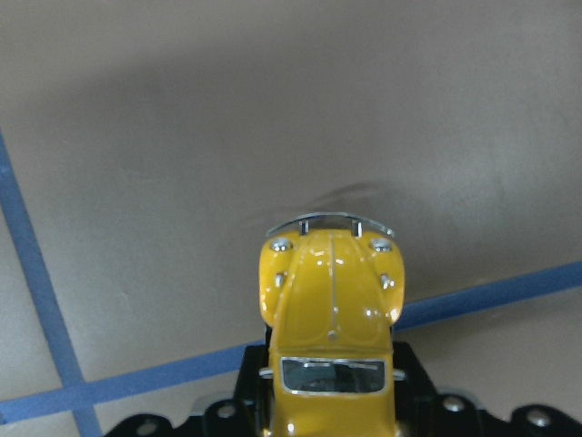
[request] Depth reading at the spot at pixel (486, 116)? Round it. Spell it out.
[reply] Six inches
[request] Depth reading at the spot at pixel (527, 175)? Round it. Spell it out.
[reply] Six inches
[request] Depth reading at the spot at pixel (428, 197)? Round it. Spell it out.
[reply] Seven inches
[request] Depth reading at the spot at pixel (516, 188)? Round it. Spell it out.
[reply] Six inches
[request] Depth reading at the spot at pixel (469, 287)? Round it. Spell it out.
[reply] Seven inches
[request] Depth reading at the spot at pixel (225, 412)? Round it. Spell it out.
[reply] Four inches
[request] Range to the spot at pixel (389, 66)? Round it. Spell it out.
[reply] Six inches
